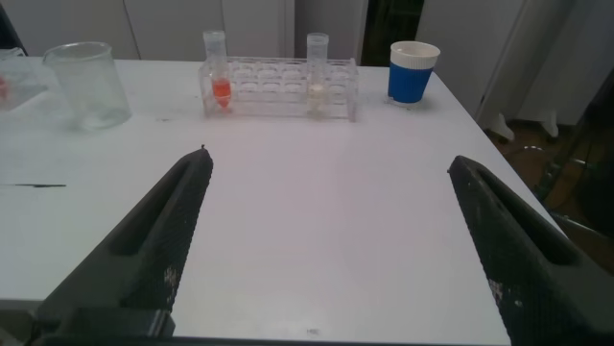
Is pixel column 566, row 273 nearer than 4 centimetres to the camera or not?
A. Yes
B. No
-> B
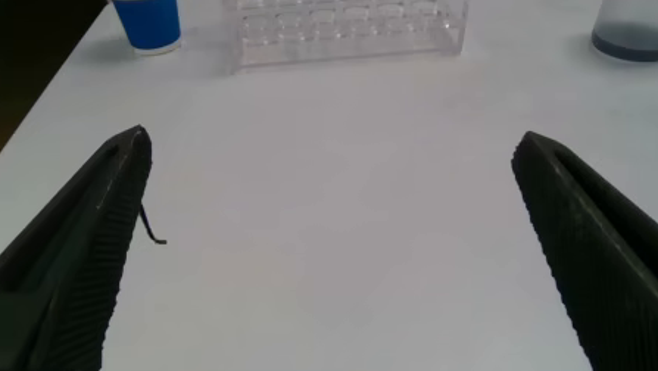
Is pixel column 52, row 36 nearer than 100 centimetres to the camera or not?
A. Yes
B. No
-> B
